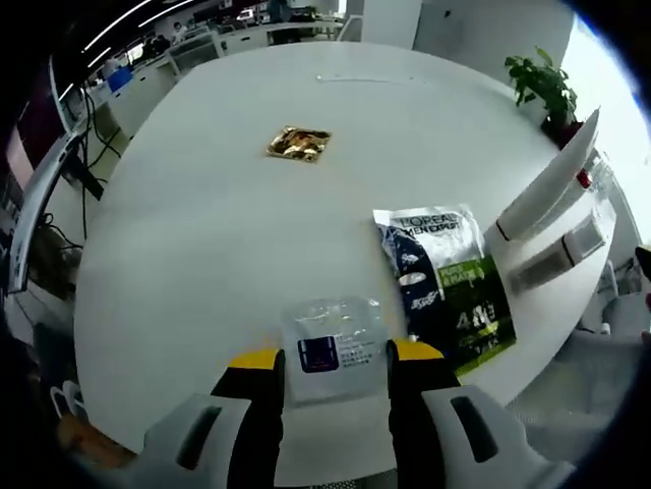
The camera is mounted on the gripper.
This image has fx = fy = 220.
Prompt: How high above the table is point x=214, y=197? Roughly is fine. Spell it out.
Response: Zero centimetres.

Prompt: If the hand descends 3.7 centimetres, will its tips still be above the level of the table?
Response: Nope.

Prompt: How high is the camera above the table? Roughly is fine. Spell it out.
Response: Sixteen centimetres.

